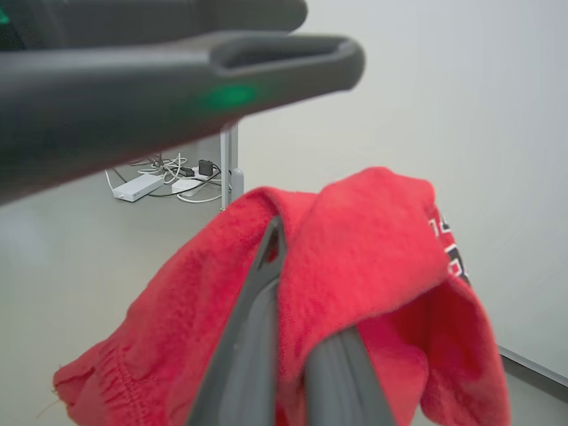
Which lies at a shorter distance from the camera: the point at column 98, row 240 or the point at column 215, row 179?
the point at column 98, row 240
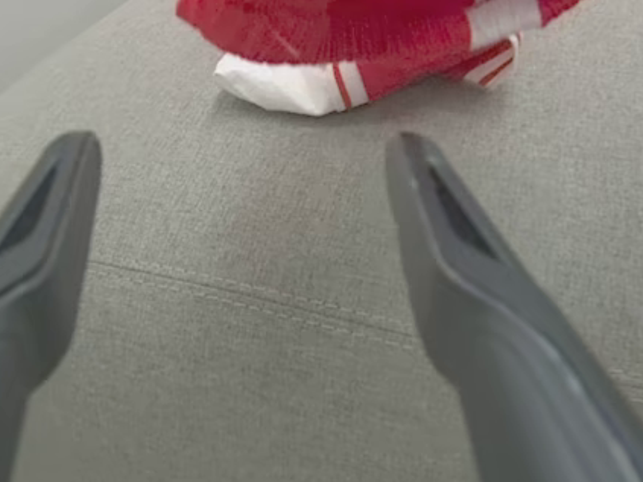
Which lies at a shorter distance from the camera: the point at column 634, row 335 or the point at column 164, row 269?
the point at column 634, row 335
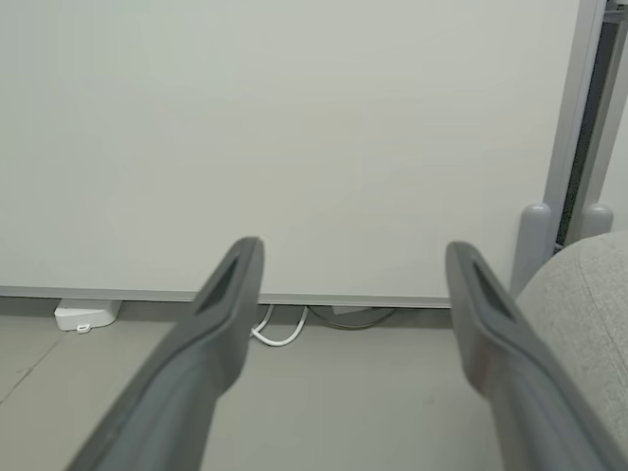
Which lies at a shorter distance from the camera: the point at column 205, row 65 or the point at column 137, row 242?
the point at column 205, row 65
